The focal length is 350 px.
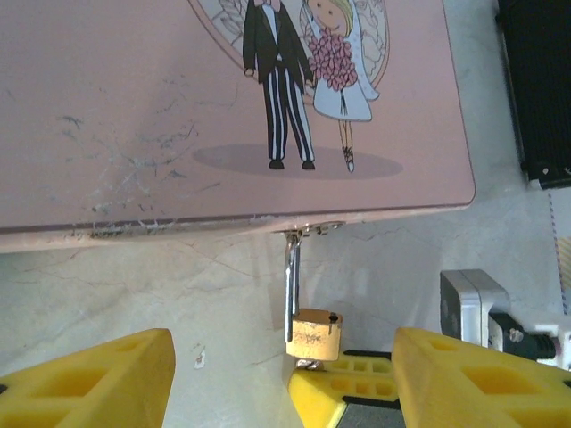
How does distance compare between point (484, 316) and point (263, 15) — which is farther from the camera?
point (484, 316)

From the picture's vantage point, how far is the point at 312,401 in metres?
0.188

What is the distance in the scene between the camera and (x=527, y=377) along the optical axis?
2.58 inches

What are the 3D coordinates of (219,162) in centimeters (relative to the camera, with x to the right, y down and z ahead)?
(-1.9, -1.6, 10.9)

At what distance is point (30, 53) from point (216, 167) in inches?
2.07

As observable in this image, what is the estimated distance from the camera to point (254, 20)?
0.409 feet

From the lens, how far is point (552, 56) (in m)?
0.456

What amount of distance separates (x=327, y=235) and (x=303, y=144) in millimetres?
128

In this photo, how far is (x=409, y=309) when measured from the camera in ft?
0.972

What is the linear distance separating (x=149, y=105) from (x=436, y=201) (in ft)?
0.478

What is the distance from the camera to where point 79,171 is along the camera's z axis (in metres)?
0.085

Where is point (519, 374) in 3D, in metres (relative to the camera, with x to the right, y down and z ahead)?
(0.046, 0.031, 0.067)

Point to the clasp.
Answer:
[312,228]

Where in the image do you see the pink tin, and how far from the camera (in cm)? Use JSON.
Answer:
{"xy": [135, 107], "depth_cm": 9.5}

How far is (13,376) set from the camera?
0.066m

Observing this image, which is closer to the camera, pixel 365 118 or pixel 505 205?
pixel 365 118

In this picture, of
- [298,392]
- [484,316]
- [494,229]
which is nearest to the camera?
[484,316]

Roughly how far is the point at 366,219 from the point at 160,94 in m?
0.099

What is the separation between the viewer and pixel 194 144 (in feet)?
0.343
